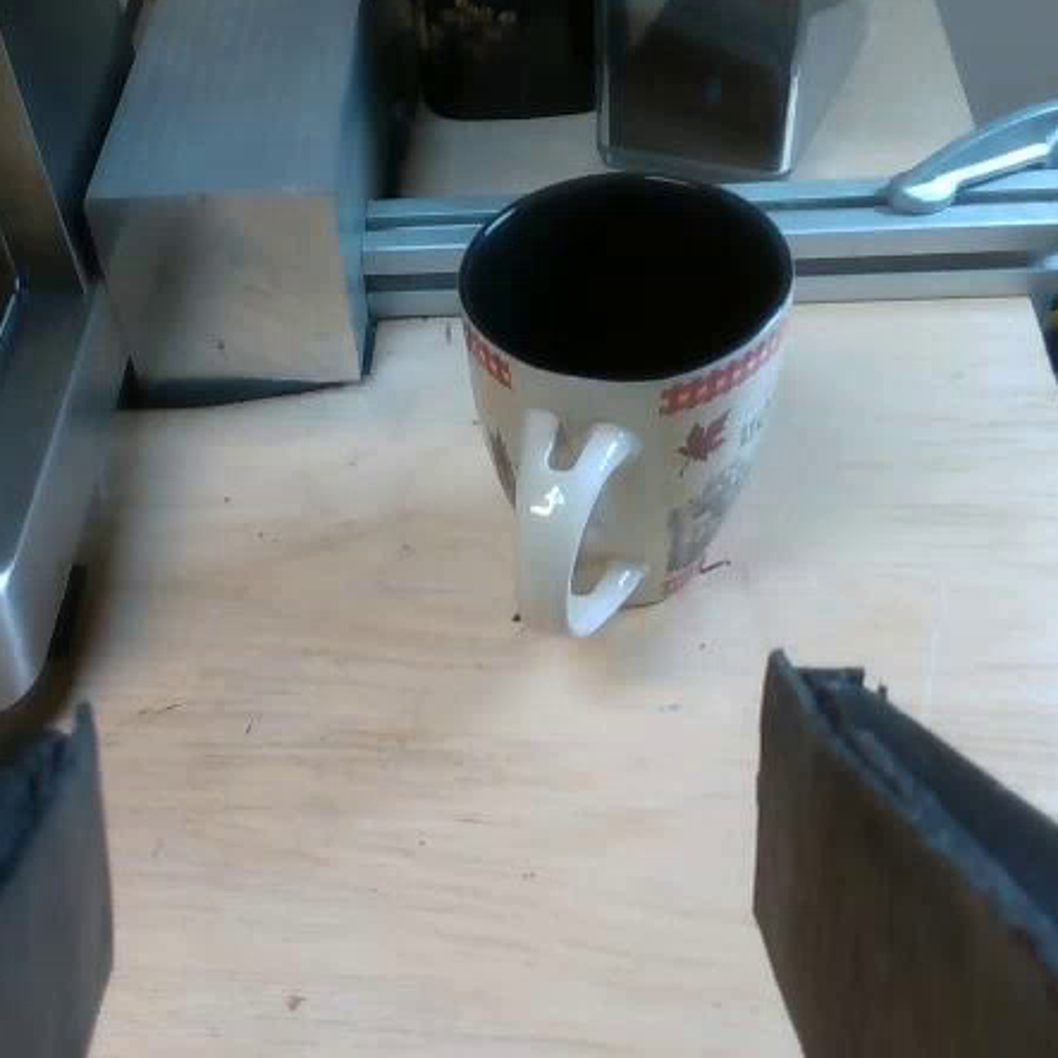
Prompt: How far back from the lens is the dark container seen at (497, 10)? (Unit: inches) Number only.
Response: 22.1

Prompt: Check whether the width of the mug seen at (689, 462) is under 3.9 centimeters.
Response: no

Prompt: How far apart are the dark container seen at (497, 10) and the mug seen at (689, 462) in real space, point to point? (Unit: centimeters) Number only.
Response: 27.2

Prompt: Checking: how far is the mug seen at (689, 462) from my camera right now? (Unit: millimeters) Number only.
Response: 360

